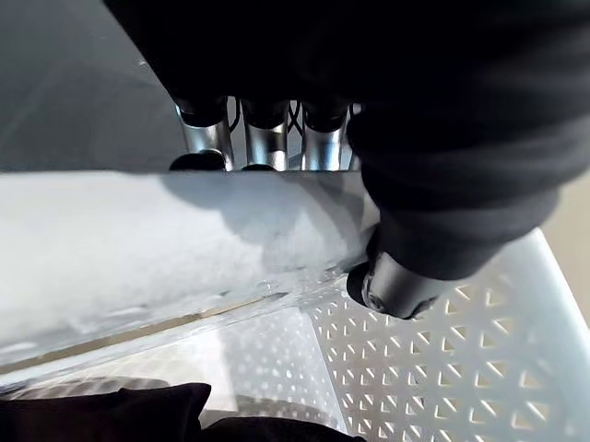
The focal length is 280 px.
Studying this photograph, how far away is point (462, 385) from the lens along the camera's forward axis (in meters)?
0.121

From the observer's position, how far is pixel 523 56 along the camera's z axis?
0.124ft

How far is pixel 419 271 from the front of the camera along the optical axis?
2.54 inches

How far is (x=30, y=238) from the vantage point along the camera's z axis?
42mm

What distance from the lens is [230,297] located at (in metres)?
0.073

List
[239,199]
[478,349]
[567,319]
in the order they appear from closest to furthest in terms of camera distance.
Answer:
[239,199] < [567,319] < [478,349]

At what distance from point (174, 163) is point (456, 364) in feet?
0.469

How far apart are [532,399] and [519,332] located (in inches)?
0.91

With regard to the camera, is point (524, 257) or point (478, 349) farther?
point (478, 349)

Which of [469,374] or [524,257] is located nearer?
[524,257]

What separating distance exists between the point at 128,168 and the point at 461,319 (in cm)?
16.9

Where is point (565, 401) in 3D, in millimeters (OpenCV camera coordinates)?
(82, 54, 85)

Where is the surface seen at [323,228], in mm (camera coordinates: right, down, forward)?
(5, 0, 70)

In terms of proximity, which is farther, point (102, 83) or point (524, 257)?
point (102, 83)

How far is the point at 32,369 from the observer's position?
0.232 feet

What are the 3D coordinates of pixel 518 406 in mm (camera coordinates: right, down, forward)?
(78, 64, 98)

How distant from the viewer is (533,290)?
0.291 feet

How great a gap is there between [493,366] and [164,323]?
118 mm

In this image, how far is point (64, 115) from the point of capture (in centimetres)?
11.6

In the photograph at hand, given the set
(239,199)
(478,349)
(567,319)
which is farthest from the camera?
(478,349)

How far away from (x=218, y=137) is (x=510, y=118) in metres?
0.097

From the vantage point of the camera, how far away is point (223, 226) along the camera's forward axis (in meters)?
0.056

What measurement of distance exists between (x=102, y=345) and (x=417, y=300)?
8.4 centimetres
